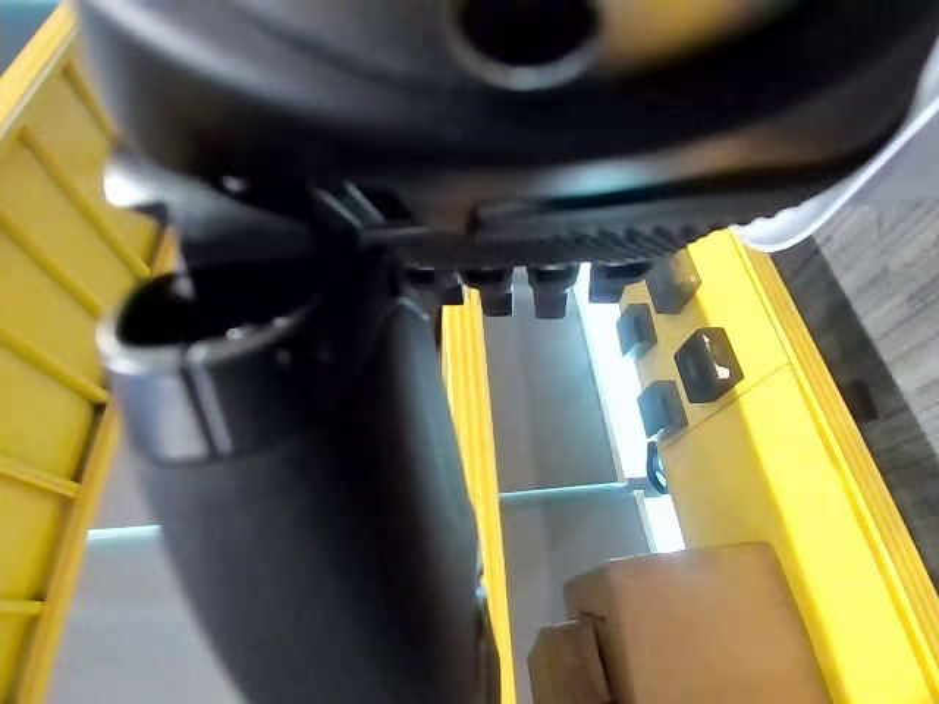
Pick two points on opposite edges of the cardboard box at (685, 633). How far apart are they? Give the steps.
Physical size ≈ 31.9 cm
Edges: (599, 643), (802, 621)
Size in pixels = sqrt((802 - 599)^2 + (643 - 621)^2) = 204 px
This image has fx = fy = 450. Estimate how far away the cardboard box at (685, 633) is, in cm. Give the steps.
Depth = focal length * physical size / size in pixels = 450 * 31.9 / 204 = 70.4 cm
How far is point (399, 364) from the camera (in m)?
0.066
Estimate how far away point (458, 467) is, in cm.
8.4
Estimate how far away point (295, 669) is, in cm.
5.9
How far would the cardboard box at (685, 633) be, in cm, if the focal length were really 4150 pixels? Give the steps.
Depth = focal length * physical size / size in pixels = 4150 * 31.9 / 204 = 648.9 cm
